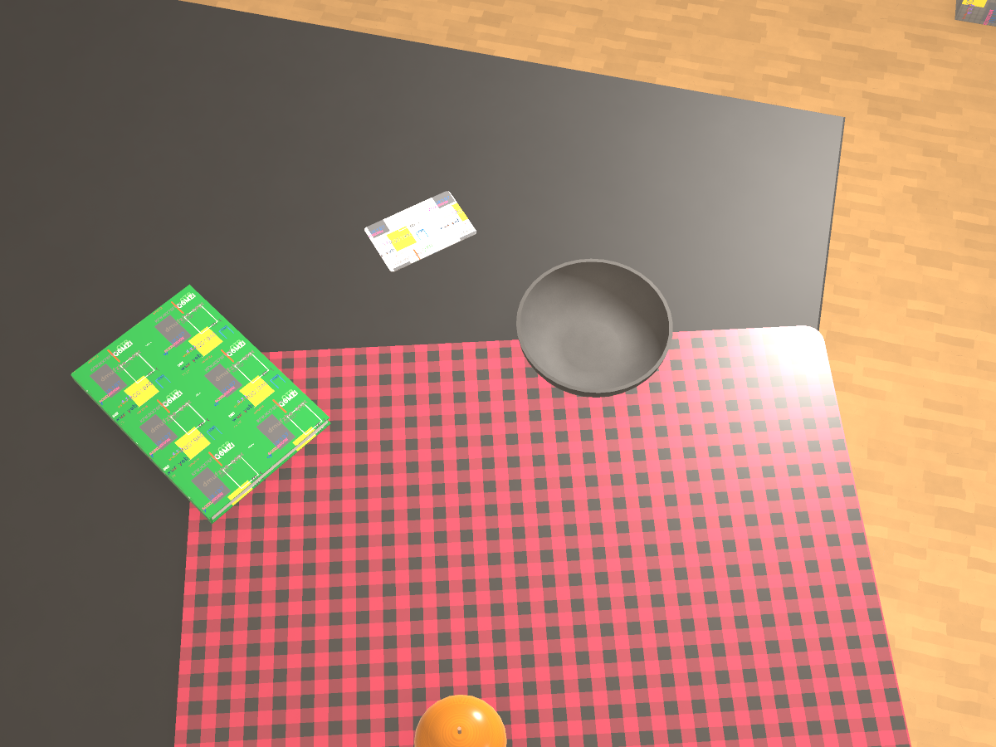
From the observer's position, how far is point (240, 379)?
102.6cm

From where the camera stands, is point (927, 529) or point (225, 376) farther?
point (927, 529)

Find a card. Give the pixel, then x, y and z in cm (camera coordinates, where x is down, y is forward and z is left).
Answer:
[420,231], at (-12.6, 111.4, 6.9)

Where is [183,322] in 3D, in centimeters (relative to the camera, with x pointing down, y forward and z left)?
(-4.3, 105.2, 26.3)

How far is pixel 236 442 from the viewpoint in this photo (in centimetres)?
99.8

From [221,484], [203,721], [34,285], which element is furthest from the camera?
[34,285]

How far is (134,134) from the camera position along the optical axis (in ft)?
3.827

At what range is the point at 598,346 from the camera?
41.36 inches

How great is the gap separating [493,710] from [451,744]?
42 mm

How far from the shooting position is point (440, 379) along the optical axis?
3.410 ft

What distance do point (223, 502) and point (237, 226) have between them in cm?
27.3

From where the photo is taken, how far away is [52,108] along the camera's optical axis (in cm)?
118.2

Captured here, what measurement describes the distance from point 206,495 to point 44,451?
0.476ft

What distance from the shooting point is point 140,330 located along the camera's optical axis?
1.048m

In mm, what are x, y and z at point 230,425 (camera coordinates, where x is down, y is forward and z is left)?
(42, 1006, 214)

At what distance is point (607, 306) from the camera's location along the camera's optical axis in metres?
1.065

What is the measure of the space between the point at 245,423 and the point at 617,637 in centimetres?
33.9

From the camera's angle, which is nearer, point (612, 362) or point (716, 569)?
point (716, 569)
